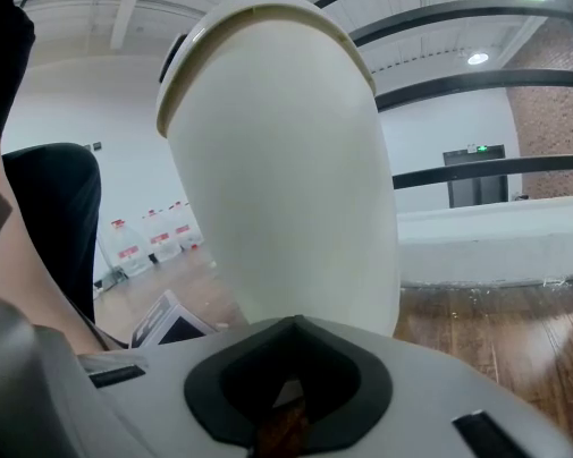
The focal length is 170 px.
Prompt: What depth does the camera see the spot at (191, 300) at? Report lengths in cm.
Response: 60.2

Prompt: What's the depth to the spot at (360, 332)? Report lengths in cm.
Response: 8.2

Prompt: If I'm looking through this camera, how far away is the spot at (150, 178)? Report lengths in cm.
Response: 170.1

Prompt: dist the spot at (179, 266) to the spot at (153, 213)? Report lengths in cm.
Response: 94.8

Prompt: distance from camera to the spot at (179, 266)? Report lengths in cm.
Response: 118.6

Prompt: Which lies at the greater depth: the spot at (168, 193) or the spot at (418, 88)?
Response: spot at (168, 193)

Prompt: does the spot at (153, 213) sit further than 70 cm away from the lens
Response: Yes

